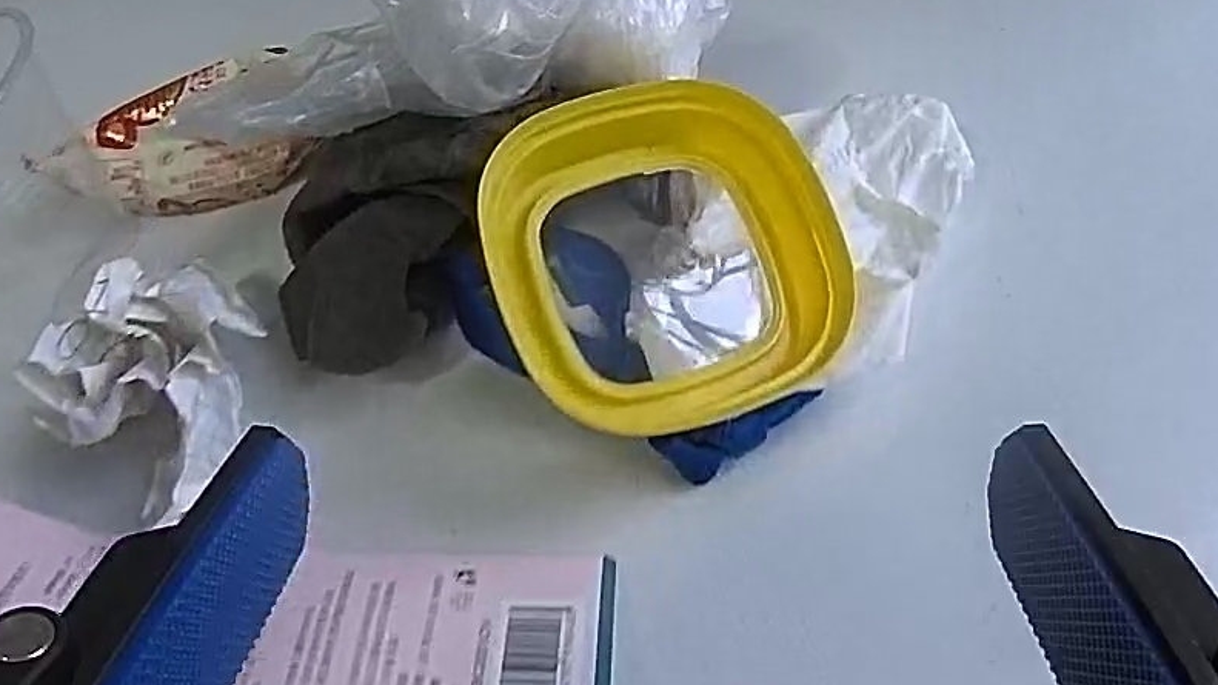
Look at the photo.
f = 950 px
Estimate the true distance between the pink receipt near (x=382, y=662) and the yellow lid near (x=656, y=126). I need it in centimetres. 13.0
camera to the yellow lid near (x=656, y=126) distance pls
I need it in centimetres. 20.3
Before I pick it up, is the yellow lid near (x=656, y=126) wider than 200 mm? No.
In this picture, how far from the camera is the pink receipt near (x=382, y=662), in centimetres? 17.8
